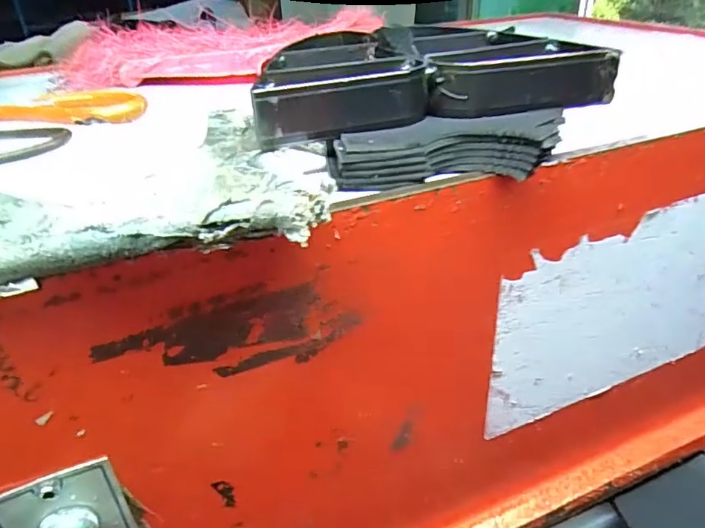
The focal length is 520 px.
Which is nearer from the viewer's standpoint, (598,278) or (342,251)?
(342,251)

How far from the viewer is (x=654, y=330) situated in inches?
17.30

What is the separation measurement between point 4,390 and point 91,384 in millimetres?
35

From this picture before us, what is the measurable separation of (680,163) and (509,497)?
1.045ft

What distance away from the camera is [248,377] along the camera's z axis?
28.6cm

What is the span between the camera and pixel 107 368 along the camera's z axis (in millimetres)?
248

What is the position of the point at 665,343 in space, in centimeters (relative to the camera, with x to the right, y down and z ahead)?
(27.3, 7.0, 45.5)

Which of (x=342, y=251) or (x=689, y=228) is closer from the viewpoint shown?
(x=342, y=251)

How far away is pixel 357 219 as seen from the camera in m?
0.266

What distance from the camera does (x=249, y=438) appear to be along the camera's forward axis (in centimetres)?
31.1

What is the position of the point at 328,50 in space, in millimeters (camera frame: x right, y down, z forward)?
(-17, -153, 375)

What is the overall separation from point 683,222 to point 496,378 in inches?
7.11

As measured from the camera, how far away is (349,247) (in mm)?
271

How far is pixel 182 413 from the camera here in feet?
0.921

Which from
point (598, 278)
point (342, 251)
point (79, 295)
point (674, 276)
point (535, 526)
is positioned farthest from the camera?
point (535, 526)

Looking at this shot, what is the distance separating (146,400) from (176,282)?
0.226 feet

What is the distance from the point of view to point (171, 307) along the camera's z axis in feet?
0.818

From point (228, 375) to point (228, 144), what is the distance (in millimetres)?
139

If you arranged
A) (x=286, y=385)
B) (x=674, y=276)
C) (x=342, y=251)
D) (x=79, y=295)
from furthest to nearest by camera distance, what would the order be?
1. (x=674, y=276)
2. (x=286, y=385)
3. (x=342, y=251)
4. (x=79, y=295)

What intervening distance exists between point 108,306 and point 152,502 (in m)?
0.135

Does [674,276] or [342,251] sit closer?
[342,251]

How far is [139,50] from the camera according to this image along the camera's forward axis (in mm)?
544

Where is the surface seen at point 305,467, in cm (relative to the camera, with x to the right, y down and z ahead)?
(-3.1, 13.5, 34.5)
